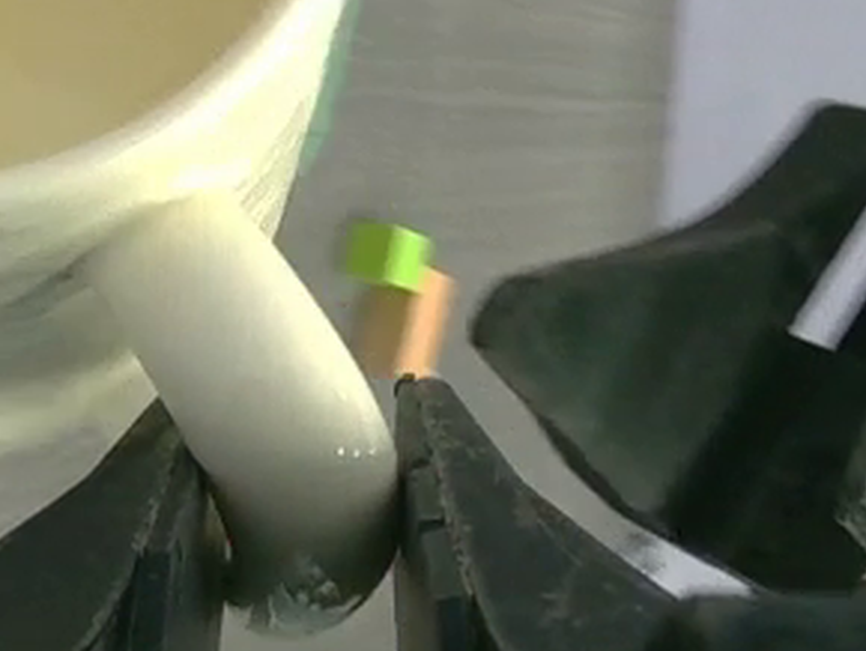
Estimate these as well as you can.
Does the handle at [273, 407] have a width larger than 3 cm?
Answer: No
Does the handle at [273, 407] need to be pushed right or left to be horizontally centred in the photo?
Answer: right
